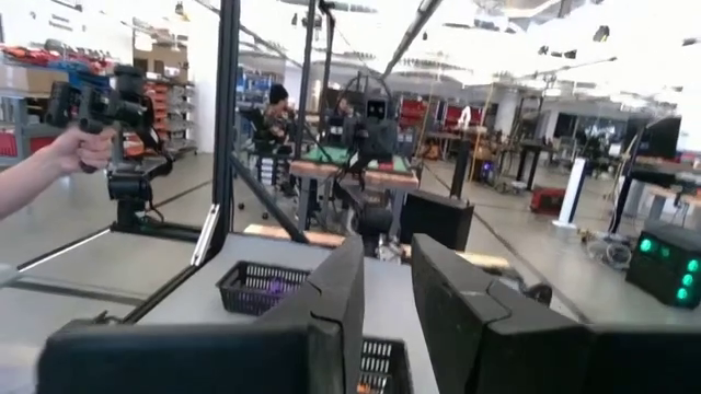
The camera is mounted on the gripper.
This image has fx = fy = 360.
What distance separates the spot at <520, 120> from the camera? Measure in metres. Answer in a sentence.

It's 4.83 metres away.

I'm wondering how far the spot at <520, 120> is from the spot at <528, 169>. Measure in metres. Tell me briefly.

Around 0.89 metres.

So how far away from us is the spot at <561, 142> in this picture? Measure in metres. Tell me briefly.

Maybe 4.81 metres.

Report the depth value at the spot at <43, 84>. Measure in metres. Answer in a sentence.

That's 2.96 metres.

